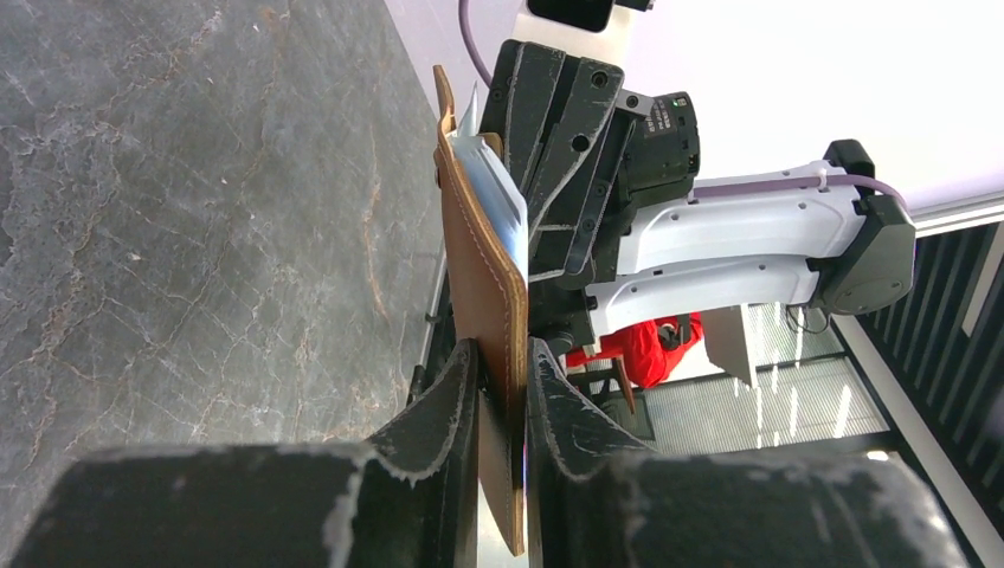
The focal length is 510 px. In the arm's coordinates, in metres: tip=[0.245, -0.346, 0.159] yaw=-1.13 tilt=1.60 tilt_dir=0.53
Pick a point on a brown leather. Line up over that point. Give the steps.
Brown leather: pixel (486, 278)
Where the gripper would land: (120, 441)
Gap right in the picture ≈ -0.038 m, after correcting for the viewing angle (in raw pixels, the point is right of the landing spot)
Gap up in the picture ≈ -0.010 m, after correcting for the viewing angle (in raw pixels, the point is above the landing spot)
Picture right, in the arm's axes = (cos(yaw), sin(yaw)) = (cos(-1.13), sin(-1.13)) = (0.427, -0.904)
Picture up, in the arm's axes = (-sin(yaw), cos(yaw)) = (0.904, 0.427)
Move = gap right × picture right + gap up × picture up = -0.038 × (0.427, -0.904) + (-0.010) × (0.904, 0.427) = (-0.025, 0.030) m
New position = tip + move = (0.245, -0.346) + (-0.025, 0.030) = (0.220, -0.316) m
Length of the move = √((-0.025)² + 0.030²) = 0.039 m
Already lined up (within 0.02 m)? 0.039 ≥ 0.02, so no
